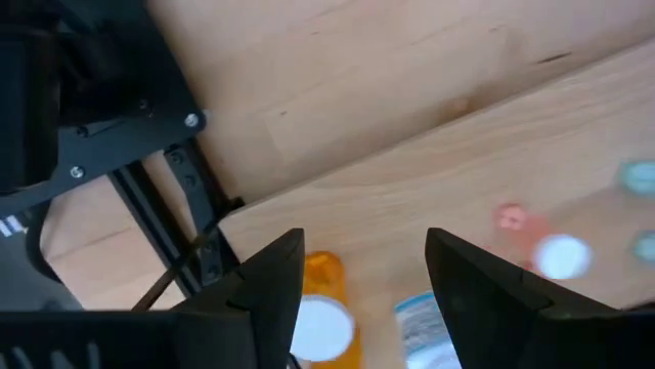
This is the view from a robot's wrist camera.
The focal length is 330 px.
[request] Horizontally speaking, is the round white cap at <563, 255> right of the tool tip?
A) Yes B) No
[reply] A) Yes
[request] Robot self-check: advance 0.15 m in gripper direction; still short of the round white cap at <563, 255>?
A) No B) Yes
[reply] A) No
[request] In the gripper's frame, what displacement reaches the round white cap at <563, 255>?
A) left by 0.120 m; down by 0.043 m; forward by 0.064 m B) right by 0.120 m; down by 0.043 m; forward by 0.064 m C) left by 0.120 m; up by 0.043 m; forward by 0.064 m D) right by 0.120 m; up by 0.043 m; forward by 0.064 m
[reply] B) right by 0.120 m; down by 0.043 m; forward by 0.064 m
